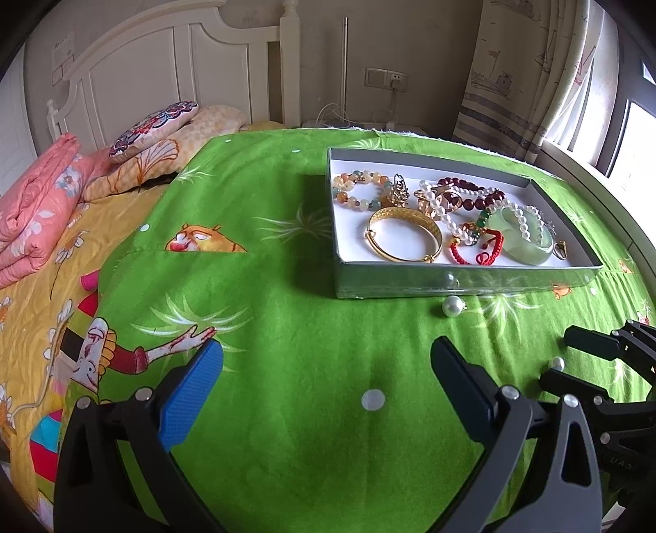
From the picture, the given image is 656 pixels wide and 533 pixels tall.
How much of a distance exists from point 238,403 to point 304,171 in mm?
238

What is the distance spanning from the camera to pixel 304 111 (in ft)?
2.931

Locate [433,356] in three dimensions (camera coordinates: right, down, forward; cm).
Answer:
(5.0, 4.0, 10.6)

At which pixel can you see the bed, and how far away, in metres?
(287, 328), 0.141 metres

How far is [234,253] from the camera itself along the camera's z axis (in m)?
0.178

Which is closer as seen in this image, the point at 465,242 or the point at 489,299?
the point at 489,299

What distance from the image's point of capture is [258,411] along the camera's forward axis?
109 mm

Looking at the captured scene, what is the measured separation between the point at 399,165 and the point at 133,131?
2.848 feet

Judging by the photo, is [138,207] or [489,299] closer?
[489,299]

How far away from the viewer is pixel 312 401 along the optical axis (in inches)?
4.48

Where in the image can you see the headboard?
(185, 62)

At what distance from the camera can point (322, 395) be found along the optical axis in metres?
0.116

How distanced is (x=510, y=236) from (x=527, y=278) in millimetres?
52

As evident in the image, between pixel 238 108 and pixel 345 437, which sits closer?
pixel 345 437

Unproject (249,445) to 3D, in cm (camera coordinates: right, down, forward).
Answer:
(-3.7, 8.4, 9.6)

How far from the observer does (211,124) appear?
27.08 inches

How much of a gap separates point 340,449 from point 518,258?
0.209 m

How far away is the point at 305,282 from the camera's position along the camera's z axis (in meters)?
0.162

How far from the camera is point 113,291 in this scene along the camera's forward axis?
14.7 centimetres
